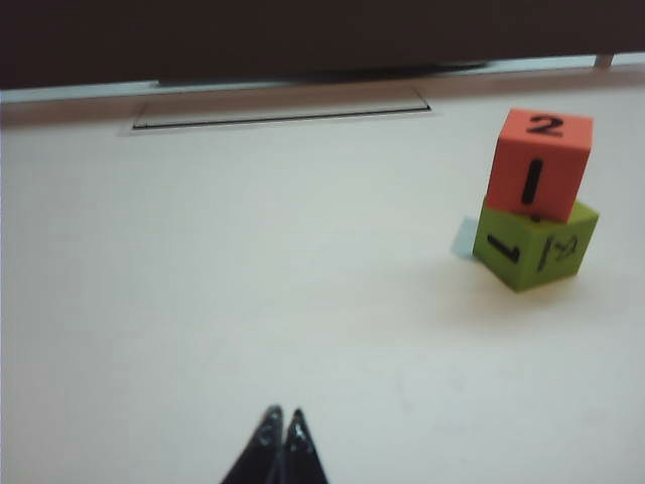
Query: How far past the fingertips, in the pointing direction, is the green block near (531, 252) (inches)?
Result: Around 7.4 inches forward.
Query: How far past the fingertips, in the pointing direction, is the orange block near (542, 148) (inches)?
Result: Around 7.8 inches forward.
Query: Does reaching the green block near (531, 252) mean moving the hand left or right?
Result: It's right for the green block near (531, 252).
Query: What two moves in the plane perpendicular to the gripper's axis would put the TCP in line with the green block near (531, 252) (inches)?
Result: Shift 5.3 inches right and 2.6 inches down.
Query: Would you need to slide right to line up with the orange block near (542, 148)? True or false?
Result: true
